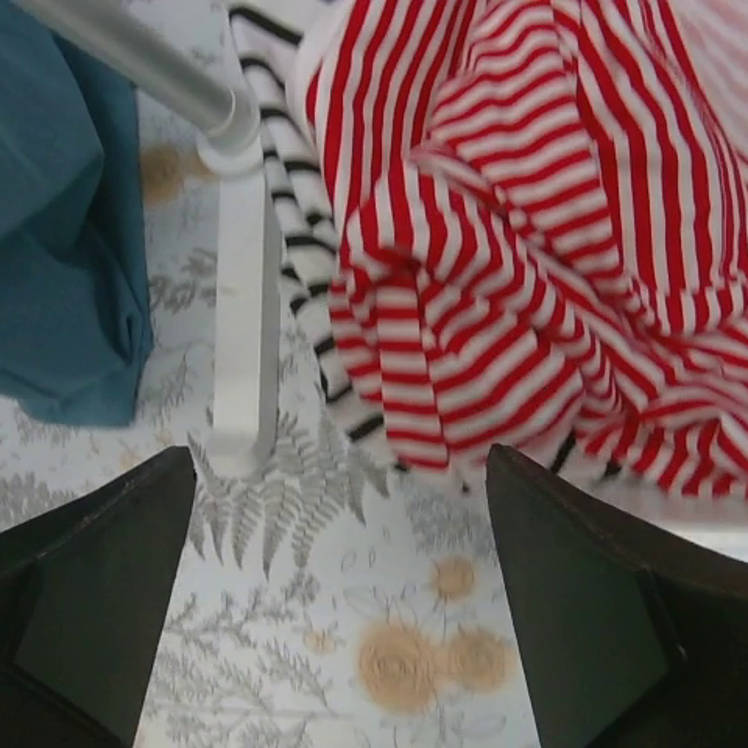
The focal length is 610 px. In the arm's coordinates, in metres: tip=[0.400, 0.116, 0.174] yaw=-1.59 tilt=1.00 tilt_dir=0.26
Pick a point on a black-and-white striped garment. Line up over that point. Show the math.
Black-and-white striped garment: at (267, 42)
Going straight down, the gripper lands at: (395, 452)
Gap right in the picture ≈ -0.043 m
Gap up in the picture ≈ 0.139 m
Picture right, in the arm's axes = (cos(yaw), sin(yaw)) = (cos(-1.59), sin(-1.59)) = (-0.019, -1.000)
Picture up, in the arm's axes = (-sin(yaw), cos(yaw)) = (1.000, -0.019)
Move = gap right × picture right + gap up × picture up = -0.043 × (-0.019, -1.000) + 0.139 × (1.000, -0.019) = (0.140, 0.040) m
New position = tip + move = (0.400, 0.116) + (0.140, 0.040) = (0.540, 0.156) m
Distance to move = √(0.140² + 0.040²) = 0.146 m
Lined up before the move (within 0.02 m)? 0.146 ≥ 0.02, so no
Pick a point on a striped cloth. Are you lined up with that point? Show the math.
Striped cloth: at (574, 257)
Going straight down, the gripper lands at: (395, 452)
Gap right in the picture ≈ 0.052 m
Gap up in the picture ≈ 0.061 m
Picture right, in the arm's axes = (cos(yaw), sin(yaw)) = (cos(-1.59), sin(-1.59)) = (-0.019, -1.000)
Picture up, in the arm's axes = (-sin(yaw), cos(yaw)) = (1.000, -0.019)
Move = gap right × picture right + gap up × picture up = 0.052 × (-0.019, -1.000) + 0.061 × (1.000, -0.019) = (0.060, -0.053) m
New position = tip + move = (0.400, 0.116) + (0.060, -0.053) = (0.460, 0.063) m
Distance to move = √(0.060² + (-0.053)²) = 0.080 m
Lined up (within 0.02 m)? 0.080 ≥ 0.02, so no
